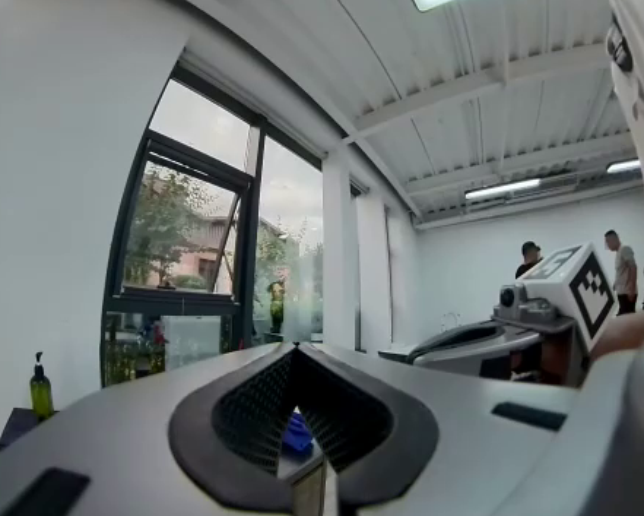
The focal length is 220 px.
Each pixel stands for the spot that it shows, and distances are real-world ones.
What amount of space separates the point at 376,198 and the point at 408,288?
1.537 meters

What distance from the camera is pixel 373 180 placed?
270.5cm

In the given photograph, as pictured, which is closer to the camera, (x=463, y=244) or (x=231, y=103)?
(x=231, y=103)

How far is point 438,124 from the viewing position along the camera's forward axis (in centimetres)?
208.0

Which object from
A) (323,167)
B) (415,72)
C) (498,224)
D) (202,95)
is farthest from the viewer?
(498,224)

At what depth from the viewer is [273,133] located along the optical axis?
5.545 feet

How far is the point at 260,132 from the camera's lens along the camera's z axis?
58.92 inches

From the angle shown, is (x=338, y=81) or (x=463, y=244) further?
(x=463, y=244)

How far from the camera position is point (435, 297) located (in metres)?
3.993

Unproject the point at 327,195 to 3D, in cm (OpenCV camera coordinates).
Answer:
(6.2, -59.6, 203.8)

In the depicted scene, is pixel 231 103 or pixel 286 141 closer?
pixel 231 103

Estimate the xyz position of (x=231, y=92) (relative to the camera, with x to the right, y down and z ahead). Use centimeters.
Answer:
(-63.4, -119.7, 125.4)

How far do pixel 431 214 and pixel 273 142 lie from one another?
3538 mm

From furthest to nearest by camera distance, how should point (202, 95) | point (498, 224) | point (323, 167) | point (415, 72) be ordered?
point (498, 224), point (323, 167), point (415, 72), point (202, 95)

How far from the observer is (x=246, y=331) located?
1242 millimetres

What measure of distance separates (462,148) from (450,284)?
2434 millimetres

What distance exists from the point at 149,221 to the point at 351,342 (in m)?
1.742

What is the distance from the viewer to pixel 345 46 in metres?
1.216

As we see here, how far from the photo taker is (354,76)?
151.2 cm

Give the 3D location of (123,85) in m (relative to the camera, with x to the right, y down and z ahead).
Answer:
(-0.870, -0.763, 0.570)

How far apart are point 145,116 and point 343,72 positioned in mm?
1550

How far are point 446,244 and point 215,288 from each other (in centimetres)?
414.5

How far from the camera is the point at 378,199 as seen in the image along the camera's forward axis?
9.320 feet
